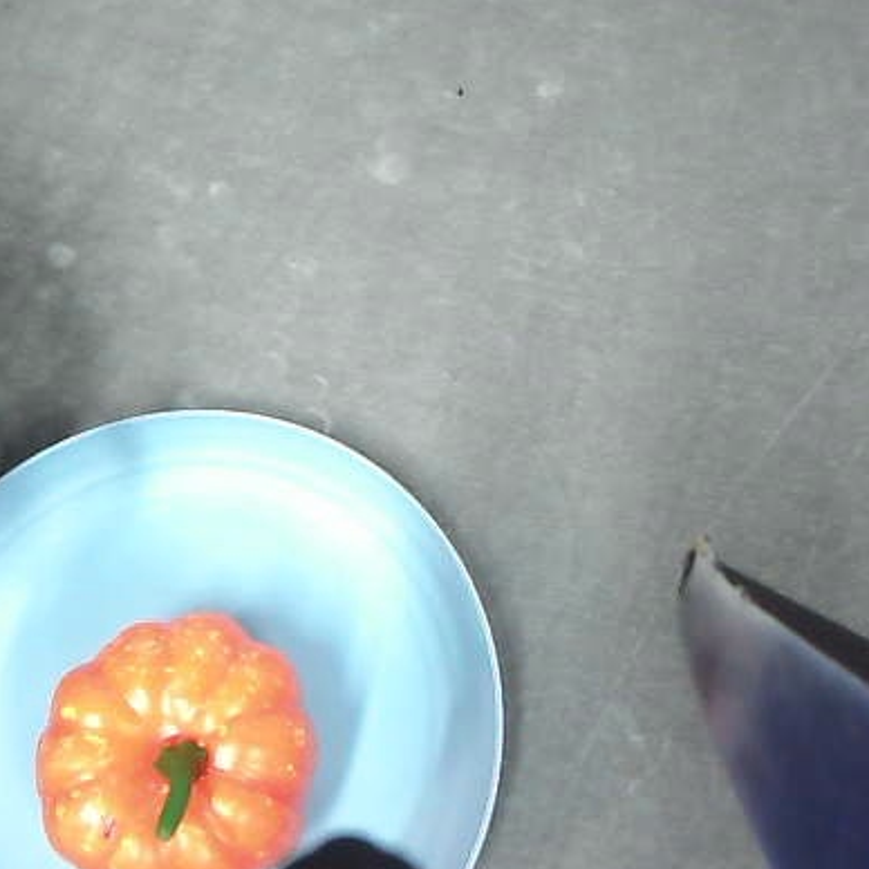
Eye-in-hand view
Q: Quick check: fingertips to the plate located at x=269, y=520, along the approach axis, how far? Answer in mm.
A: approximately 202 mm
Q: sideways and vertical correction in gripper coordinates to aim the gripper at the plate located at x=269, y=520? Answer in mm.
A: 21 mm left and 104 mm down
